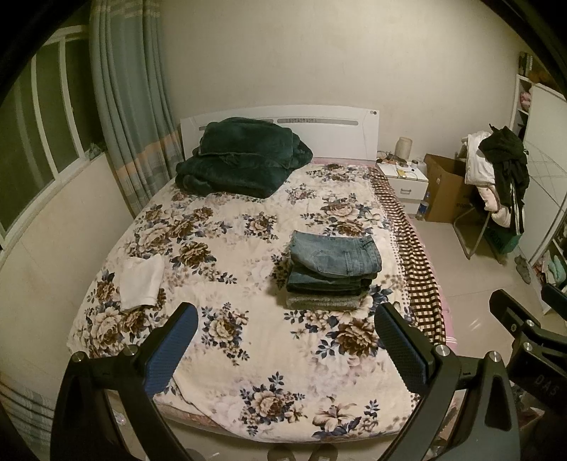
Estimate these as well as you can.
small folded white garment in view = Yes.
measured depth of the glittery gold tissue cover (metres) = Not in frame.
lens-to-floral bed cover near (248, 337) distance (metres) = 0.69
dark green blanket position in the image = (241, 156)
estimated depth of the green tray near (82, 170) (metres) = No green tray in this image.
estimated depth of the white headboard near (319, 124) (metres) = 1.59
